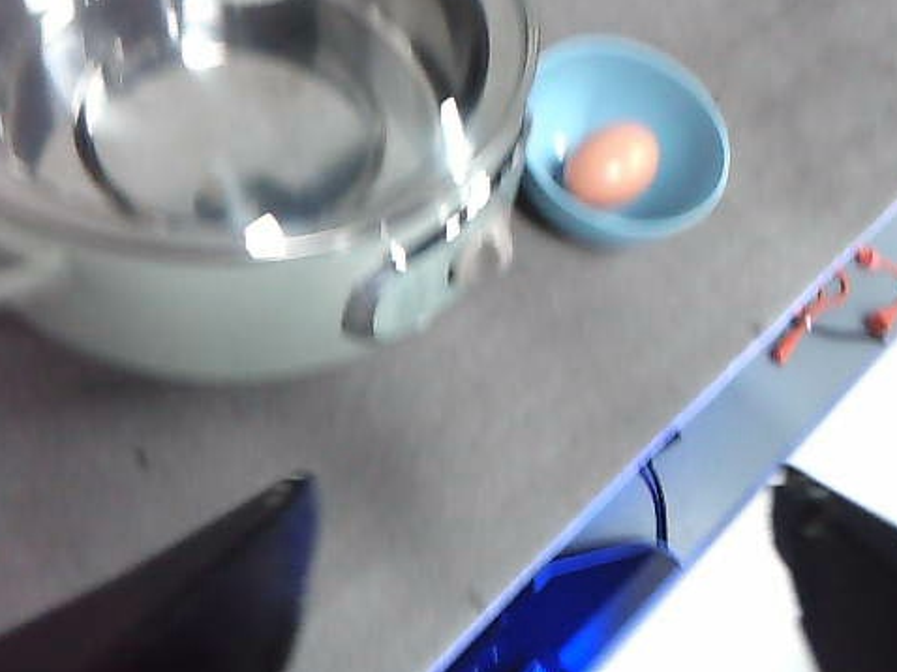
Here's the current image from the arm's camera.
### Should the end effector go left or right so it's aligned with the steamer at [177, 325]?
left

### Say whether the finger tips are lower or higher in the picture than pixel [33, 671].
higher

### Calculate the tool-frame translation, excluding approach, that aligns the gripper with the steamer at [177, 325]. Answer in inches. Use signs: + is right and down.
(-5.2, 1.4)

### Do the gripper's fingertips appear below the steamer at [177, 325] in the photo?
yes

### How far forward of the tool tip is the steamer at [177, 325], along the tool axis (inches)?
6.8

